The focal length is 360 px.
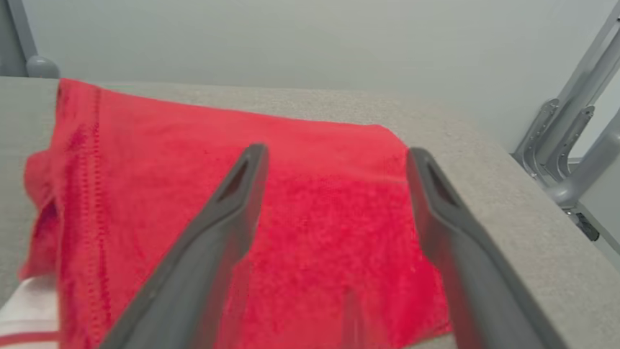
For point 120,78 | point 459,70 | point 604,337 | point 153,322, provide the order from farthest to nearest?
point 459,70 → point 120,78 → point 604,337 → point 153,322

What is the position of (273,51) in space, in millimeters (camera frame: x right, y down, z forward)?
(-60, -201, 562)

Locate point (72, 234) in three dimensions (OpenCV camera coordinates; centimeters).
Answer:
(-8.2, 2.0, 13.0)

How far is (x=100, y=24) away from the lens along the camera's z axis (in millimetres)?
502

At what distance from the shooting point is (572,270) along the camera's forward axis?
0.705 ft

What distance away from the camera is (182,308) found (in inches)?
2.58

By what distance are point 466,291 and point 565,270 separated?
20.1 cm

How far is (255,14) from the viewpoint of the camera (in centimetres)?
51.6

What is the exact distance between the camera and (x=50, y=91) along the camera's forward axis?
10.69 inches

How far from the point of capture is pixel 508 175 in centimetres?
27.9

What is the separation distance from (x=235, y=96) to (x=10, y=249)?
189 millimetres

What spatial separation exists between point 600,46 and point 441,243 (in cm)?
80.6

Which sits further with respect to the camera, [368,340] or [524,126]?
[524,126]

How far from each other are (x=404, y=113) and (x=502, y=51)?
16.69 inches

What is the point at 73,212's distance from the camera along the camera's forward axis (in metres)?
0.13

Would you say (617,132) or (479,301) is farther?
(617,132)

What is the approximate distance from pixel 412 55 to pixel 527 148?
40.4 cm

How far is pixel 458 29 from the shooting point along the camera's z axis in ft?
1.87

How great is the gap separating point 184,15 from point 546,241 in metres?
0.52

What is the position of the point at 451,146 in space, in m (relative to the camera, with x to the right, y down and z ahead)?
(0.122, -0.024, 0.294)

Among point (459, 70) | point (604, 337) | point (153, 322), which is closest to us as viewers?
point (153, 322)

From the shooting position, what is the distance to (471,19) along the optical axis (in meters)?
0.56

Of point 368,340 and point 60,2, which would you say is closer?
point 368,340
